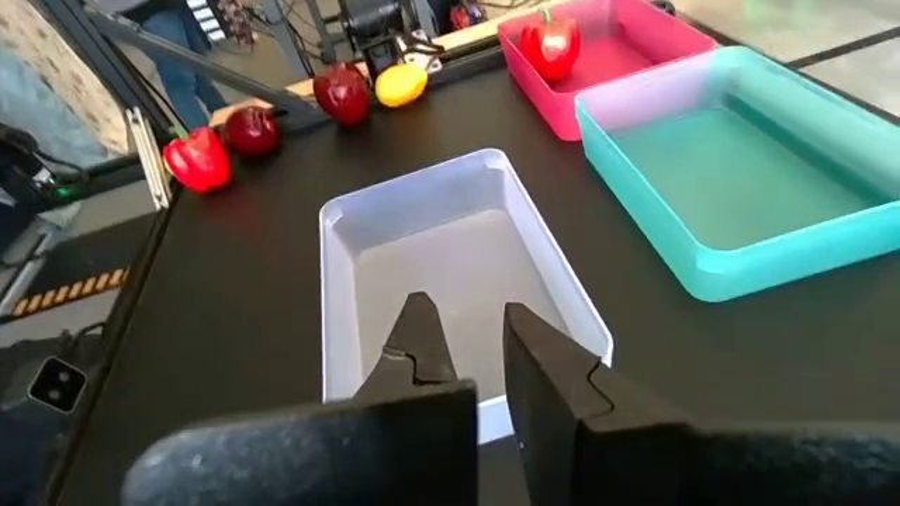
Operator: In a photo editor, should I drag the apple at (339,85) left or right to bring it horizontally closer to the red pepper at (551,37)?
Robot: right
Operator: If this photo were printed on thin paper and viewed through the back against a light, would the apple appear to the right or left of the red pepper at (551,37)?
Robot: right
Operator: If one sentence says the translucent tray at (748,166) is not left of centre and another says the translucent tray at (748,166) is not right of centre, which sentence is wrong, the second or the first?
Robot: the second
